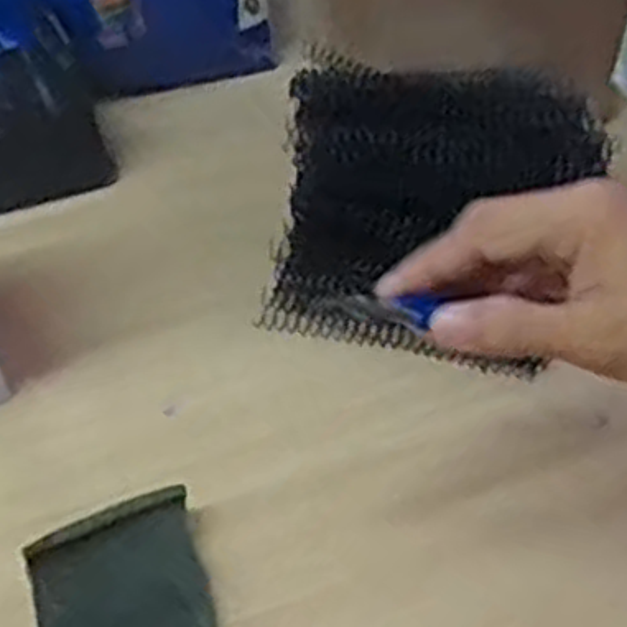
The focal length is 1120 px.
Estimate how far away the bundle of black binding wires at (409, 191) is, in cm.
62.2
